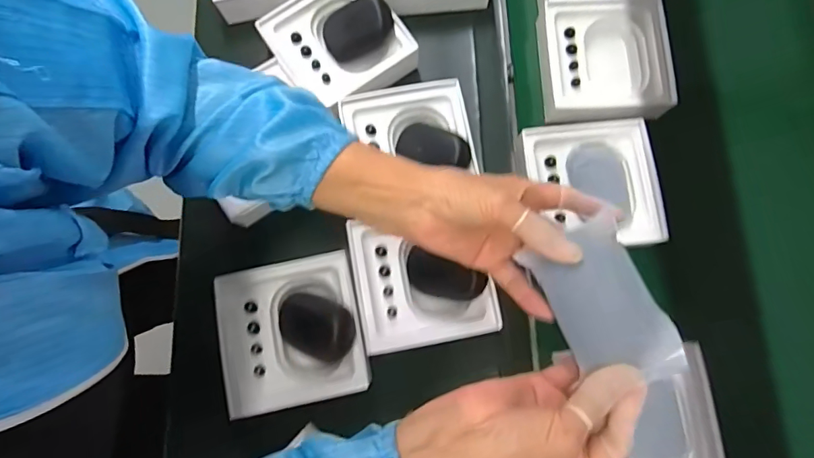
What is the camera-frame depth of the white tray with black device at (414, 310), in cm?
48.0
